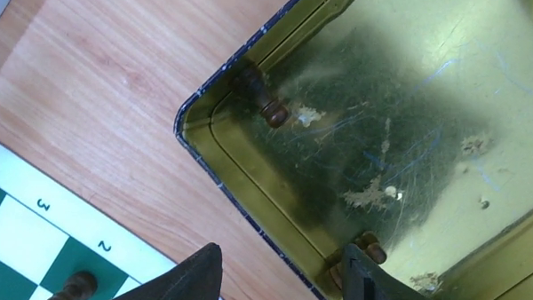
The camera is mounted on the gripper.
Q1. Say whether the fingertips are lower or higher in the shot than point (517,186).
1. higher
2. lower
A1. 2

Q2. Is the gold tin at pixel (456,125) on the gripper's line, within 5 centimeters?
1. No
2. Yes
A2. 1

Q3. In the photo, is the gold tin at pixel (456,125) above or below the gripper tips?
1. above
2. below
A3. 1

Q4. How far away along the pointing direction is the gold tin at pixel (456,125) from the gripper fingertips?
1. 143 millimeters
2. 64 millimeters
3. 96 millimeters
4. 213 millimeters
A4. 2

